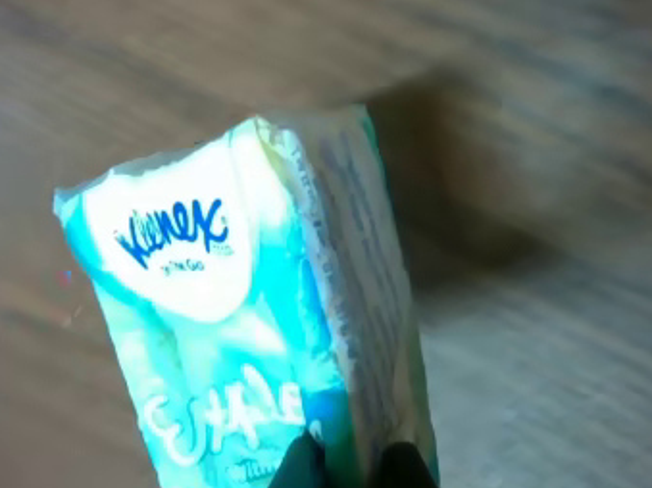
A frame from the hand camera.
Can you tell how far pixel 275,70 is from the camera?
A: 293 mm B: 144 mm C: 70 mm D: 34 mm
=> B
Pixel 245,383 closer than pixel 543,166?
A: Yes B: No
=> A
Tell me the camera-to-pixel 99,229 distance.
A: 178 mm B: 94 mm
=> B
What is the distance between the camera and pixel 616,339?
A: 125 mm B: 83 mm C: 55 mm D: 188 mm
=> A
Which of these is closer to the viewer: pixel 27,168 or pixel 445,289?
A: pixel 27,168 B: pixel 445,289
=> B
